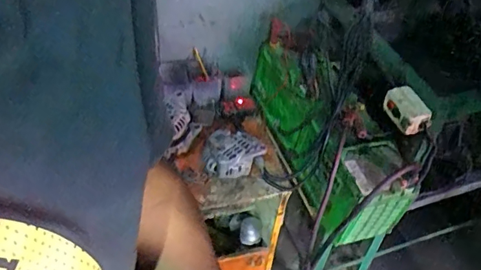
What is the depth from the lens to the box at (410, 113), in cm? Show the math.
Edges: (389, 89), (423, 130)
Physical size across the view: about 12.1 cm
Size in the image = sqrt((423 - 389)^2 + (130 - 89)^2) = 53 px
Focal length: about 470 px
Depth = focal length * physical size / size in the image = 470 * 12.1 / 53 = 107.3 cm
